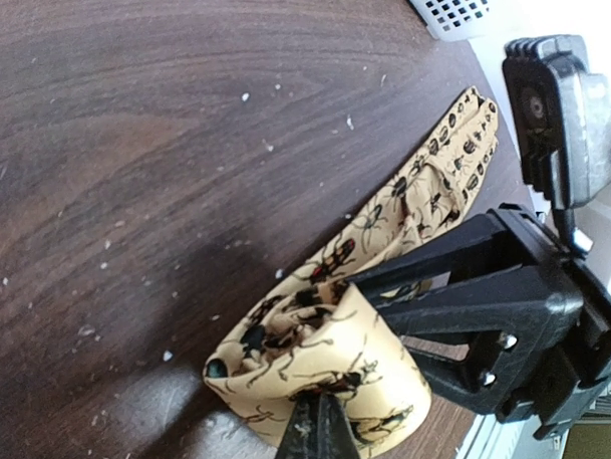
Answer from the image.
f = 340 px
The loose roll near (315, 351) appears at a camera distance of 0.080 m.
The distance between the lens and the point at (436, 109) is 0.266 m.
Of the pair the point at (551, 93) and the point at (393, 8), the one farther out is the point at (393, 8).
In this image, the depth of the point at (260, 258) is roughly 0.131 m.
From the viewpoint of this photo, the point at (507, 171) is 0.379 m away.
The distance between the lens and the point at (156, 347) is 0.098 m.
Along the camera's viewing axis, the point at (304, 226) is 0.148 m out.
